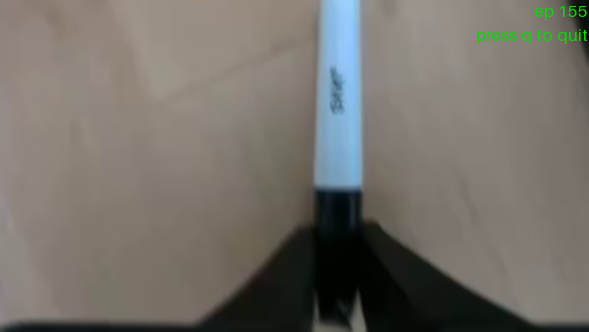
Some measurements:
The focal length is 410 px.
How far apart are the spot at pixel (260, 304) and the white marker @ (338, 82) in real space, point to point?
4.6 cm
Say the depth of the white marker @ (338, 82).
8.3 cm
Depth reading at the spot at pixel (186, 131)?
8.3 cm
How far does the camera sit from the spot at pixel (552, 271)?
8.9 cm
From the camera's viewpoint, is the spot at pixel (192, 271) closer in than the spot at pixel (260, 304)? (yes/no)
no
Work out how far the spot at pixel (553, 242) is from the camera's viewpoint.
8.8 cm
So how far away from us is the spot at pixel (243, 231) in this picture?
8.8 cm
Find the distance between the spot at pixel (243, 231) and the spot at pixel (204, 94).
3.0 cm
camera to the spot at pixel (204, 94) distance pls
8.2 cm
